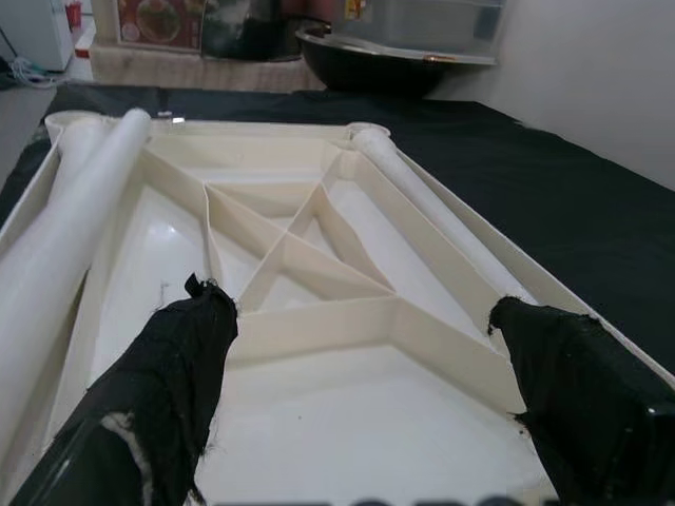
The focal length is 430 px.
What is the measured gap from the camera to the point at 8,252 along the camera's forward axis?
208 millimetres

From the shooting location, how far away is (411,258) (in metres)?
0.34

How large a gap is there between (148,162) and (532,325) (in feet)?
1.27

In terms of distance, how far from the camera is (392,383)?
24.3cm

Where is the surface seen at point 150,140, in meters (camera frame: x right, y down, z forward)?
(-0.192, -0.112, 0.431)

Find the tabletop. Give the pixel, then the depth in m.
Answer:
(316, 421), 0.211 m

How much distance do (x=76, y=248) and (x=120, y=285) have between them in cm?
4.4

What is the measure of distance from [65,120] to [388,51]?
56.7cm

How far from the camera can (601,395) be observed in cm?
6.9

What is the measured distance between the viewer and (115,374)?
0.211 feet

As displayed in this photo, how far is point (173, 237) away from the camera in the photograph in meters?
0.33

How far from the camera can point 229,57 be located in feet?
3.30

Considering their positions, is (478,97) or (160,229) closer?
(160,229)

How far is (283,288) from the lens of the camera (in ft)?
0.97

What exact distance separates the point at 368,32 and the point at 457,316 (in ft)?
2.37

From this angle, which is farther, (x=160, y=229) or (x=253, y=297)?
(x=160, y=229)

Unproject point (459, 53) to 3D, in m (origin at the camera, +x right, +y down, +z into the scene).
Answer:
(0.232, -0.393, 0.847)

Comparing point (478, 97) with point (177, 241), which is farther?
point (478, 97)
